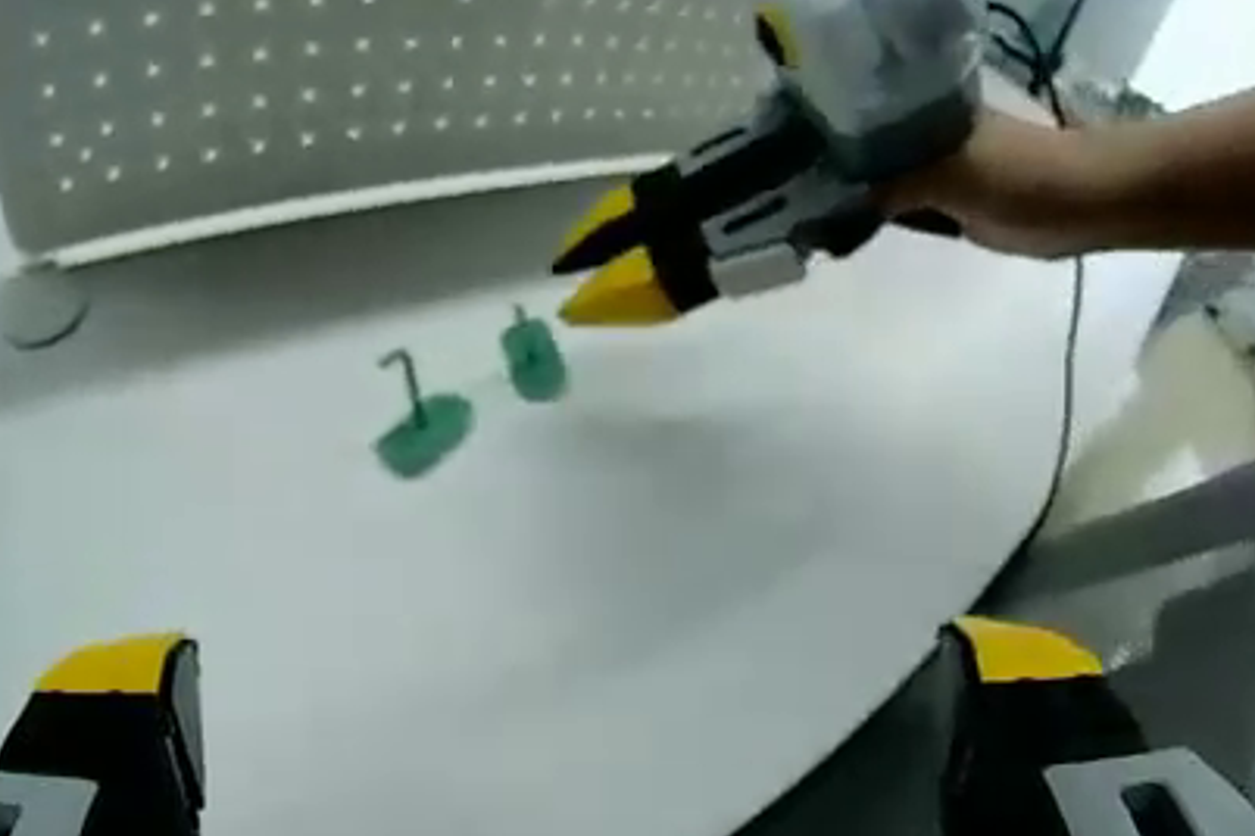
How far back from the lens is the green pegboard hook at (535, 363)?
approximately 31.1 centimeters

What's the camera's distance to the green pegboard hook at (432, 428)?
approximately 27.2 centimeters

